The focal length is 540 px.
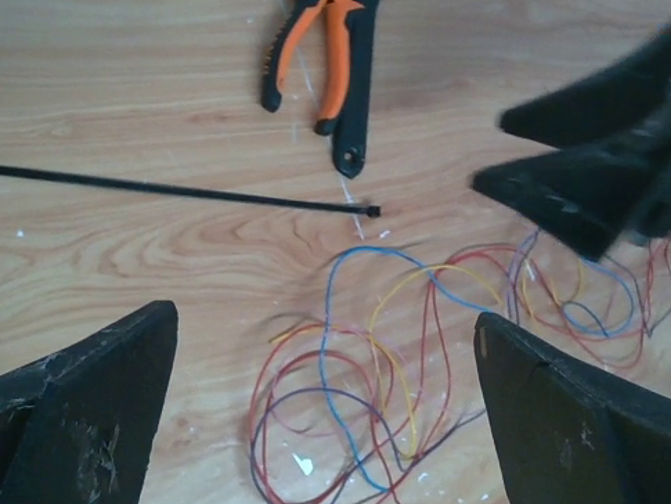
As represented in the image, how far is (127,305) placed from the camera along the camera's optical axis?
0.922ft

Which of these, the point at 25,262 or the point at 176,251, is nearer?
the point at 25,262

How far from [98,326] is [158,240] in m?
0.054

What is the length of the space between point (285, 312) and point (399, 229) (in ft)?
0.353

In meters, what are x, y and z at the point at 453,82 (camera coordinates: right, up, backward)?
(0.093, 0.134, -0.428)

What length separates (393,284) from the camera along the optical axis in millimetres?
380

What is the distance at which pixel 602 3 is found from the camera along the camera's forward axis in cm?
55.8

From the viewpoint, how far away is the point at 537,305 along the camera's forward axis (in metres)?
0.466

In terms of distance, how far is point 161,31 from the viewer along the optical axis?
0.300 m

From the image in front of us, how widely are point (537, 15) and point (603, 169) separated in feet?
0.994

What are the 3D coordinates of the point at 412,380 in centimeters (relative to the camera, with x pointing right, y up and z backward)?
(5.5, -9.1, -38.4)

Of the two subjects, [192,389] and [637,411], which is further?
[192,389]

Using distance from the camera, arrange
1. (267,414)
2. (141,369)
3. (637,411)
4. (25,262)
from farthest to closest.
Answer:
(267,414) > (25,262) > (141,369) > (637,411)

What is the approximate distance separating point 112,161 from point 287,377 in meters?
0.159

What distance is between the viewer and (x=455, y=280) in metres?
0.414

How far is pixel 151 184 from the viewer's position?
291 mm

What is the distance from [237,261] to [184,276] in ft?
0.108

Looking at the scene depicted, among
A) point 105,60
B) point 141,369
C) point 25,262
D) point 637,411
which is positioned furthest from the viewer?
point 105,60

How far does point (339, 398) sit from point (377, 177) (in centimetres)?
15.1

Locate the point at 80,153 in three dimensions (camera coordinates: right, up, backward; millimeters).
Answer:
(-131, 51, -273)

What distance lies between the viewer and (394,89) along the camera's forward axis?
39.3 cm

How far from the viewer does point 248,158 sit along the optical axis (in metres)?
0.325

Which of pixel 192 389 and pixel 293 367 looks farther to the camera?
pixel 293 367
